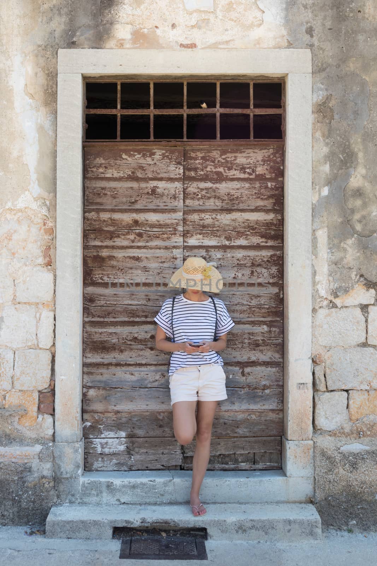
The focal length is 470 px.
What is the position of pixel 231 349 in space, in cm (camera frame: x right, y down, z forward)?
(37, 56, 398)

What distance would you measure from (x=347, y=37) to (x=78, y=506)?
436 cm

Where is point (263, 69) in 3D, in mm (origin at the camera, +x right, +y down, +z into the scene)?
(612, -1744, 3828)

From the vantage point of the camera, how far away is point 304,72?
3.83m

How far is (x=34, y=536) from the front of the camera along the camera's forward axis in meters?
3.54

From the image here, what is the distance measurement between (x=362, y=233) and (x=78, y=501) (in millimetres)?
3161

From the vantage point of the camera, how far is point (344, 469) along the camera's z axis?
12.4 feet

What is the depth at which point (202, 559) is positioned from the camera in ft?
10.7

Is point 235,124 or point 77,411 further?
point 235,124

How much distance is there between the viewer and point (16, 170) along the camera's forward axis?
12.5 ft

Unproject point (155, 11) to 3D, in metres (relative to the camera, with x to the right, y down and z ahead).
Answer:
(-0.27, -2.21, 3.83)

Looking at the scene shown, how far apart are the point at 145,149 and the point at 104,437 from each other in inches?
96.7

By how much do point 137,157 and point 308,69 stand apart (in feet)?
5.20

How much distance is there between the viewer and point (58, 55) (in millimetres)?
3801

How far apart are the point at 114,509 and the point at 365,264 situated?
2.80 meters

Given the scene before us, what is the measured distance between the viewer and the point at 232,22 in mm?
3830

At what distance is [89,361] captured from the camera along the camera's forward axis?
3951 millimetres

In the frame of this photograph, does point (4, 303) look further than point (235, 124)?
No

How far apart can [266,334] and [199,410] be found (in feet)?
2.93

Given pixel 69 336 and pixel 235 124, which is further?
pixel 235 124

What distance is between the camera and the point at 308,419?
3.82 m
